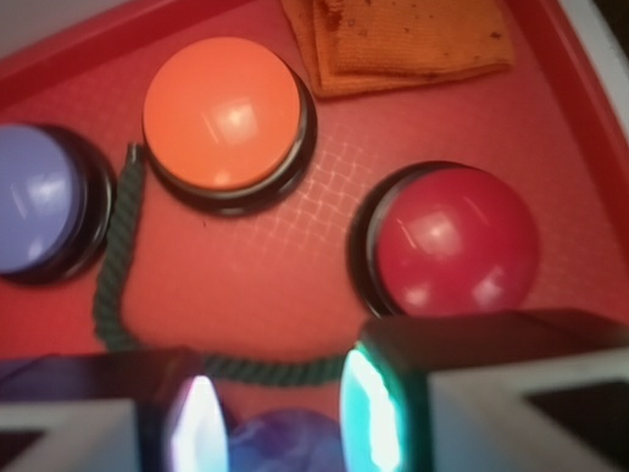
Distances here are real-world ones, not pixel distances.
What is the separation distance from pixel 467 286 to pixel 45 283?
0.201 metres

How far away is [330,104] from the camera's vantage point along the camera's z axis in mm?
211

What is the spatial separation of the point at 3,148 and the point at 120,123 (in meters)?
0.059

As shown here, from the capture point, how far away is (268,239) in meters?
0.203

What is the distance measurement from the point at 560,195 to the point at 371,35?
0.128m

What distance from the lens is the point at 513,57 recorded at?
21.0 cm

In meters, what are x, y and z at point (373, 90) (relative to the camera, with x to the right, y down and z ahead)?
(0.031, -0.076, 0.213)

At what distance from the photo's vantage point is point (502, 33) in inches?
8.24

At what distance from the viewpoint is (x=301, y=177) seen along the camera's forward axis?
207 millimetres

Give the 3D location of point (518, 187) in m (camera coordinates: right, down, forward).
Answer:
(0.107, -0.025, 0.214)

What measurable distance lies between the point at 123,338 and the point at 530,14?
27.5cm

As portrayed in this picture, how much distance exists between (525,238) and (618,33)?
174mm

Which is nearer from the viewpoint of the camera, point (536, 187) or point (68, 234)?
point (68, 234)

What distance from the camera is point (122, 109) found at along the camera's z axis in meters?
0.210

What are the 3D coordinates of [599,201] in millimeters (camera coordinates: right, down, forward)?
(152, -18, 215)

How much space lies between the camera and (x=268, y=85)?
0.576ft

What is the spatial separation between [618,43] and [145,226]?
30.0 centimetres

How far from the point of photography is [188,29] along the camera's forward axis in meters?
0.217

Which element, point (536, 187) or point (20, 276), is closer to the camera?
point (20, 276)

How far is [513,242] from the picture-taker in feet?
0.581
